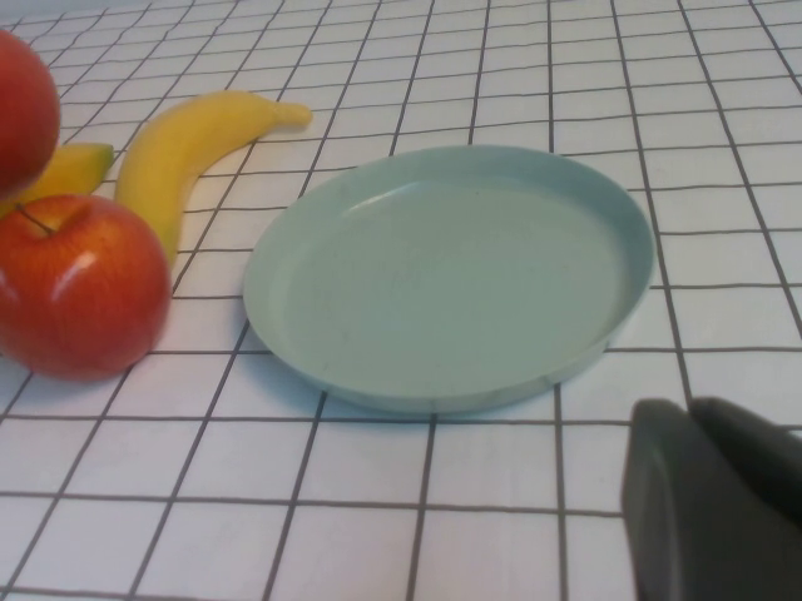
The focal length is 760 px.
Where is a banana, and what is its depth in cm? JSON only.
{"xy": [204, 128], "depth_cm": 46.1}
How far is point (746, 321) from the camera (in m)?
0.323
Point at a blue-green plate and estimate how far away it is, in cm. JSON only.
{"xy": [441, 281], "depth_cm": 36.8}
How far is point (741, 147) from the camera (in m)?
0.427
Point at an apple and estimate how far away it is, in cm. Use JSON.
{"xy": [84, 272], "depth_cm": 30.7}
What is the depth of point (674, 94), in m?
0.483
